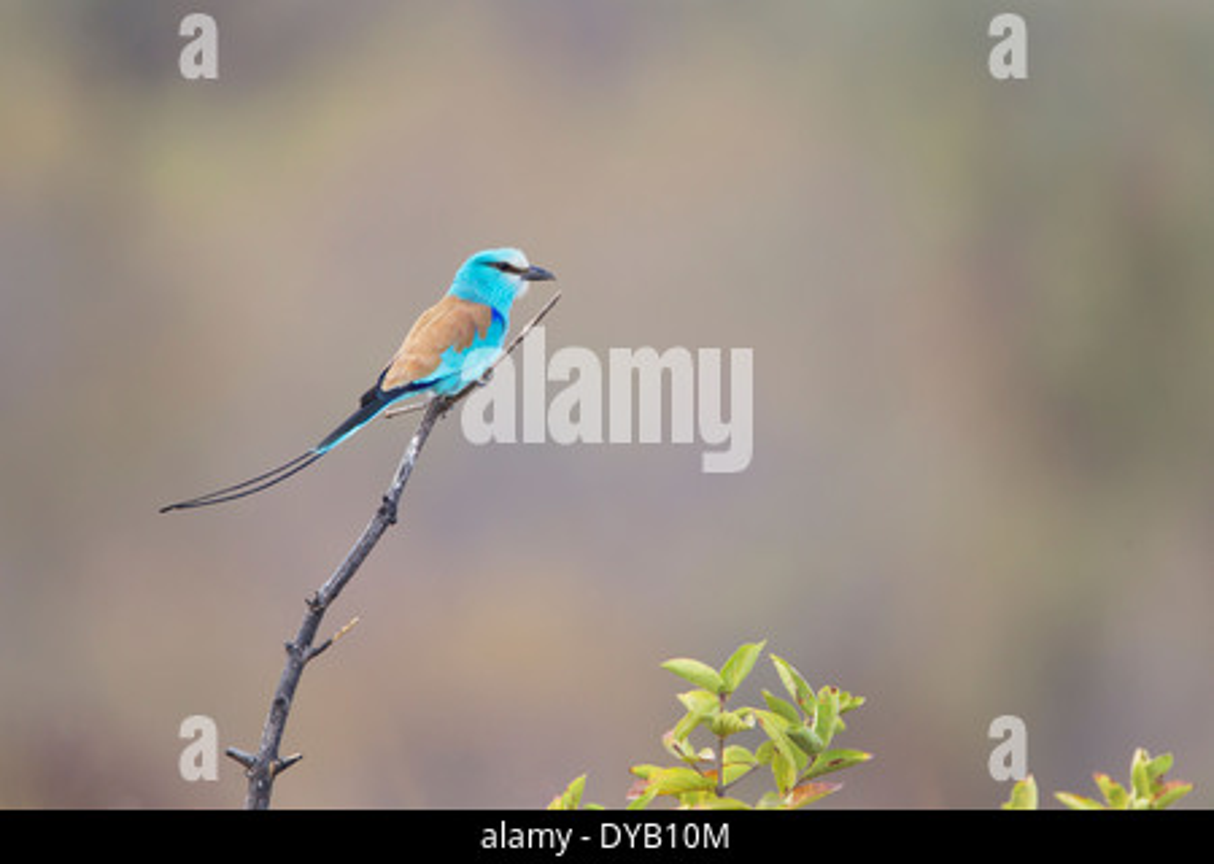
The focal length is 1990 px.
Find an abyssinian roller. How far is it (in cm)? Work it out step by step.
Pixel: (424, 357)
Edge pixels: (160, 511), (543, 268)
Size in the image = √((543 - 160)² + (511 - 268)²) = 454 px
Physical size ≈ 42.2 cm
Distance = focal length · physical size / size in the image = 1990 · 42.2 / 454 = 185.0 cm
